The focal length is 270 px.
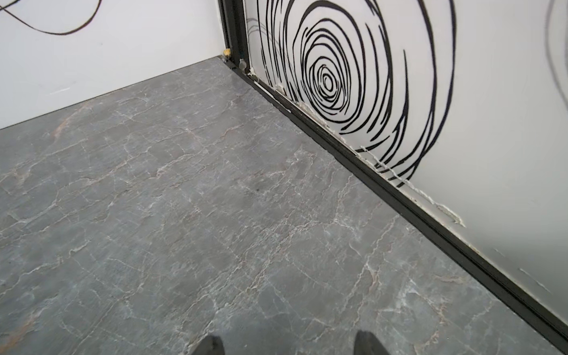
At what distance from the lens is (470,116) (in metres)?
0.22

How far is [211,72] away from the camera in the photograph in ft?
1.34

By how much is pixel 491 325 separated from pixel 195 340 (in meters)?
0.20

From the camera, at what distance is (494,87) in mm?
196

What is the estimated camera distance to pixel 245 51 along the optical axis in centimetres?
47.8

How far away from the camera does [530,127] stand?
186 millimetres

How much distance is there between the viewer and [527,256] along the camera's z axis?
0.721 feet

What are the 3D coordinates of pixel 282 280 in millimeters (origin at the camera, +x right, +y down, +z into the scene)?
(-1, 72, 197)

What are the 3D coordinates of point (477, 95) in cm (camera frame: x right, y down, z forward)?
(14.7, -5.8, 20.7)

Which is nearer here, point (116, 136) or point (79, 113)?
point (116, 136)

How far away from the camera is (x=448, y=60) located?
0.21m

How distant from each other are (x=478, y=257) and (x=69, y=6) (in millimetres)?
533

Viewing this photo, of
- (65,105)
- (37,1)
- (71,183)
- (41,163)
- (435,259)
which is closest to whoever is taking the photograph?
(435,259)

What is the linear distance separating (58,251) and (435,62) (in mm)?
340

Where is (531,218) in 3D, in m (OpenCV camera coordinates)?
(0.193, 0.031, 0.207)

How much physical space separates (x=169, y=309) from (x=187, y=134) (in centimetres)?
18.7

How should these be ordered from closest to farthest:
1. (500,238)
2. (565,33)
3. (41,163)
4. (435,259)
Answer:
(565,33)
(435,259)
(500,238)
(41,163)

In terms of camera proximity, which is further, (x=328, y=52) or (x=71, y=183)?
(x=328, y=52)

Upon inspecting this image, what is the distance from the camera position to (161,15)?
0.40 metres

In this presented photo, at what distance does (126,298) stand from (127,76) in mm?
341

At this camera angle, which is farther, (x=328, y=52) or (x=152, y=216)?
(x=328, y=52)

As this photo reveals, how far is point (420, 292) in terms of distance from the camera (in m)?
0.19

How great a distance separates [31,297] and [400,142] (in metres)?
0.34
